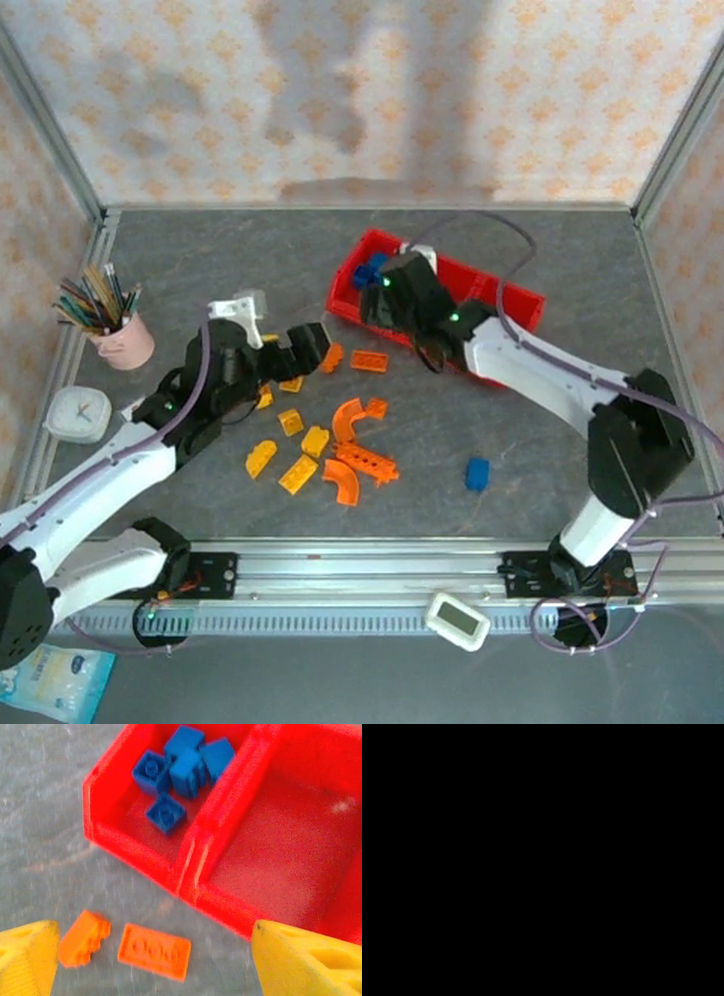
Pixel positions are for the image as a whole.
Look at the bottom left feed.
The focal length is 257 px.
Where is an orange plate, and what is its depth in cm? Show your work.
Position in the image: (154, 950)
Edge pixels: (121, 943), (189, 961)
Size in the image = √((189 - 121)² + (961 - 943)²) = 70 px
True size ≈ 6.6 cm
Depth = focal length × true size / size in the image = 257 × 6.6 / 70 = 24.2 cm
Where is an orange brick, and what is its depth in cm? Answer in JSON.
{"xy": [83, 938], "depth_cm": 23.5}
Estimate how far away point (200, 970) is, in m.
0.230
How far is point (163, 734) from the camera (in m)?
0.289
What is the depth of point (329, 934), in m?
0.186
